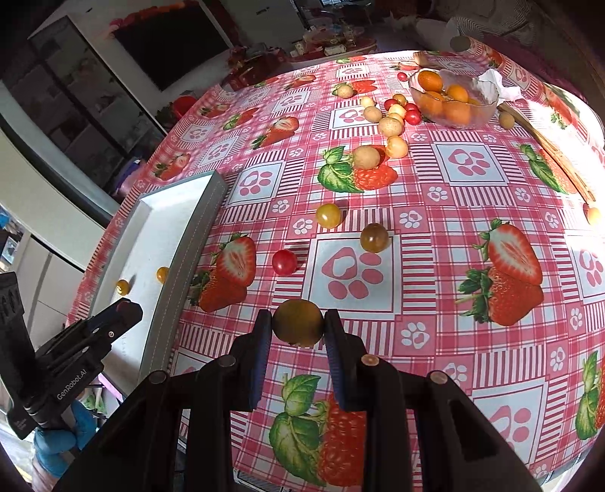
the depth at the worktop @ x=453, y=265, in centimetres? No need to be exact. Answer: It's 14 cm away.
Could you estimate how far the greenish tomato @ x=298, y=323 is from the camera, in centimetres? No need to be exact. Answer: About 11 cm from the camera.
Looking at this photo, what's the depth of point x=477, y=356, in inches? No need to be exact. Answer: It's about 4 in away.
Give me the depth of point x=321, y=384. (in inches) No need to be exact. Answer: I'd estimate 6 in.
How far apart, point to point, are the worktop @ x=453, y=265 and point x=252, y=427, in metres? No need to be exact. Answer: Just about 0.19 m.
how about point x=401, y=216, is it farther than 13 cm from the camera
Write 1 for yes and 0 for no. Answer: 1
